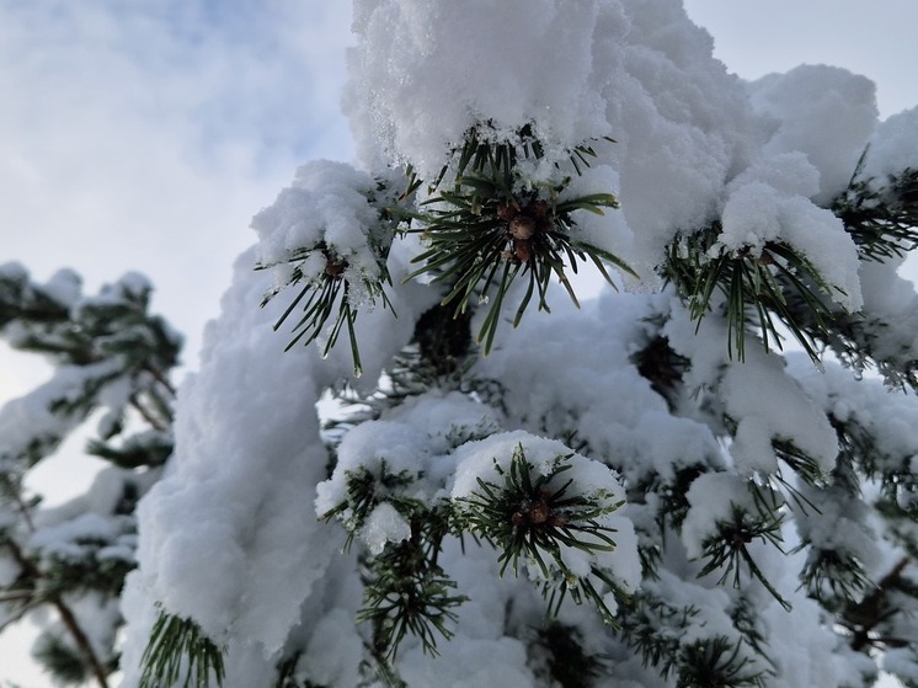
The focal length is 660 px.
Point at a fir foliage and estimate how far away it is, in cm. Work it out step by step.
Pixel: (505, 225)
Edge pixels: (406, 280), (613, 142)
Size in the image = √((613 − 406)² + (280 − 142)²) = 249 px
Actual size ≈ 10.0 cm
Depth = focal length × actual size ÷ size in the image = 660 × 10.0 ÷ 249 = 26.5 cm
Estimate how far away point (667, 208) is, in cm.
32.9
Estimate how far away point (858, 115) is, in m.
0.39
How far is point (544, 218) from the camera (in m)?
0.26
